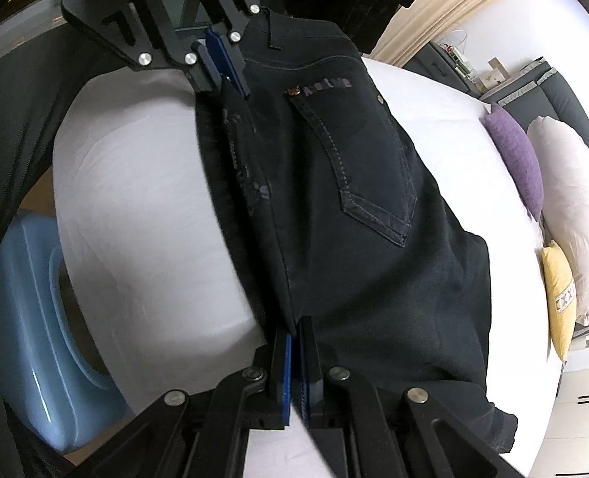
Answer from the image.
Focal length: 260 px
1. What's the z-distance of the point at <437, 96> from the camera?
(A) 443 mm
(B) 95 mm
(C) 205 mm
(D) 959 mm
A
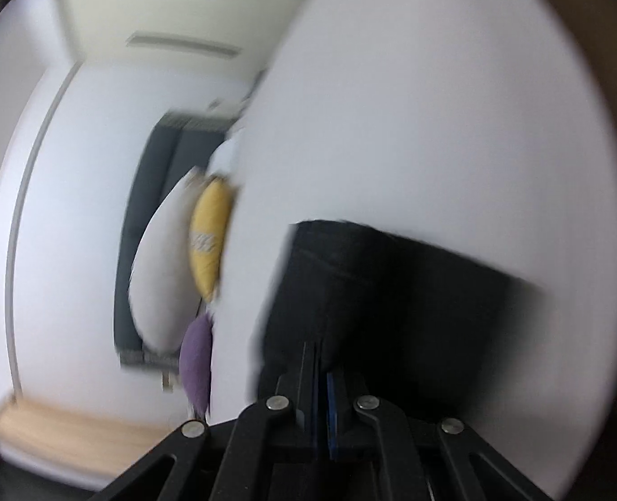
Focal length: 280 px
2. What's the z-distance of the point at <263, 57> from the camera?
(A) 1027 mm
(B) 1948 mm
B
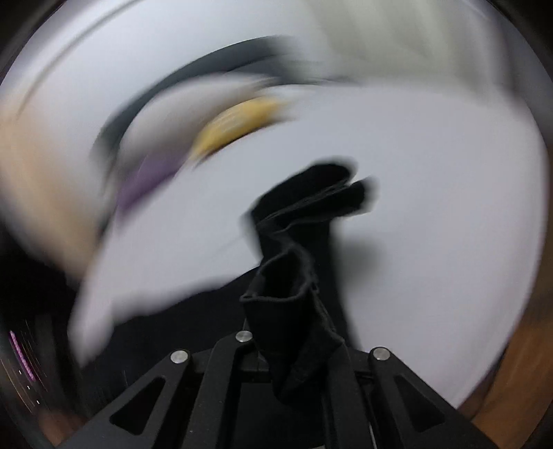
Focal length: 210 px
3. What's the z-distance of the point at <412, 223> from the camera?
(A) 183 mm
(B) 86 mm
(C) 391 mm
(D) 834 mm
A
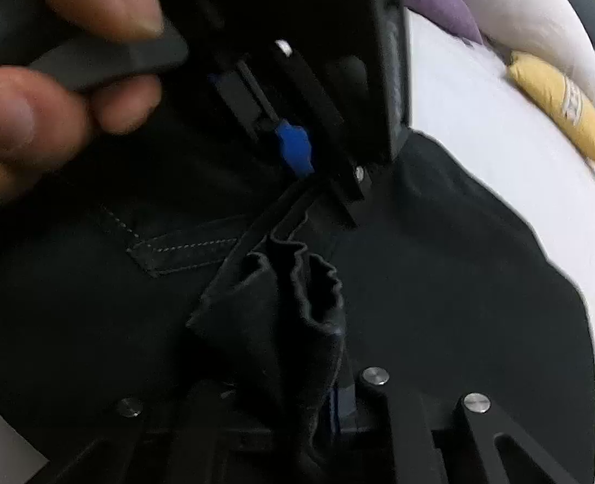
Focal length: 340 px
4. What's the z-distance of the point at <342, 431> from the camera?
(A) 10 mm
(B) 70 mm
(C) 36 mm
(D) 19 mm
B
